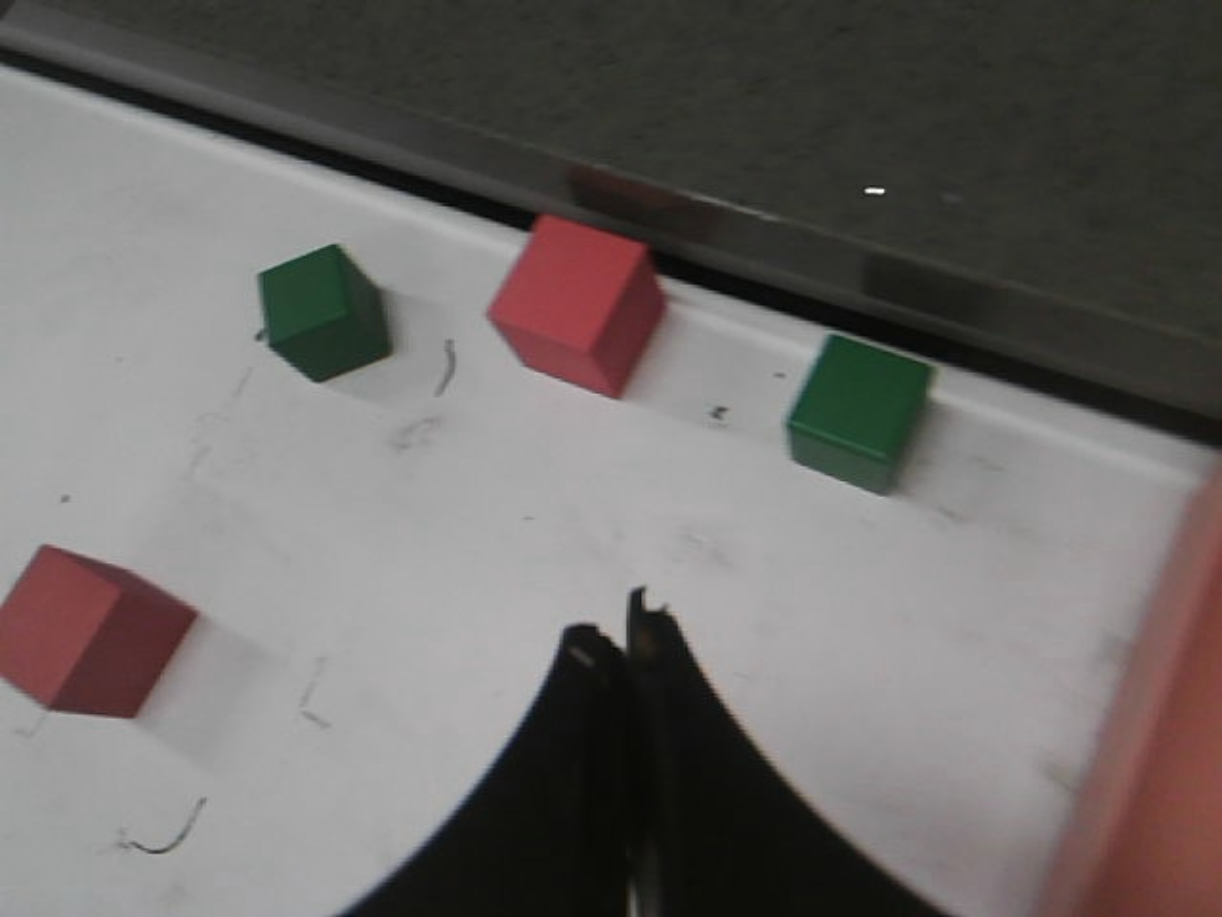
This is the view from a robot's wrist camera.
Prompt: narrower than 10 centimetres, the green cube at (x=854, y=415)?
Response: Yes.

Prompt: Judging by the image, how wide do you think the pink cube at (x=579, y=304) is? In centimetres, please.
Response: 7.8

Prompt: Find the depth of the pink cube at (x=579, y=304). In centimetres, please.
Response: 43.9

